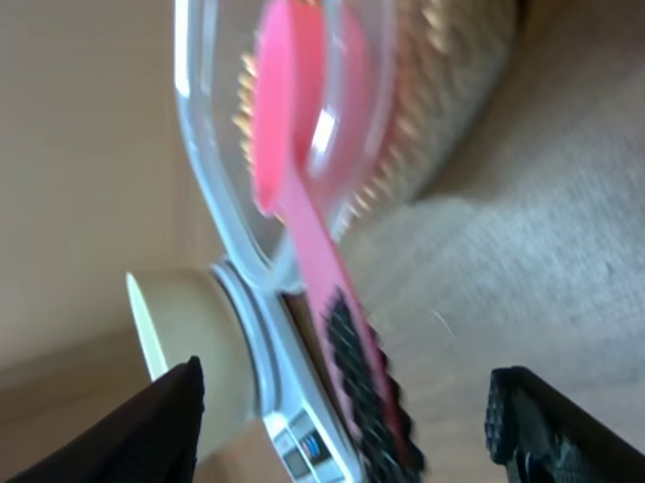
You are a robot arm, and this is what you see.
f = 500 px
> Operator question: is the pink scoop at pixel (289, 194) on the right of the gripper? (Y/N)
N
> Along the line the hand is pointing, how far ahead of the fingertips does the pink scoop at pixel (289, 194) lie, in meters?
0.06
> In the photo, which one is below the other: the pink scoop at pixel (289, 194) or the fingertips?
the fingertips
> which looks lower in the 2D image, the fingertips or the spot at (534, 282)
the fingertips
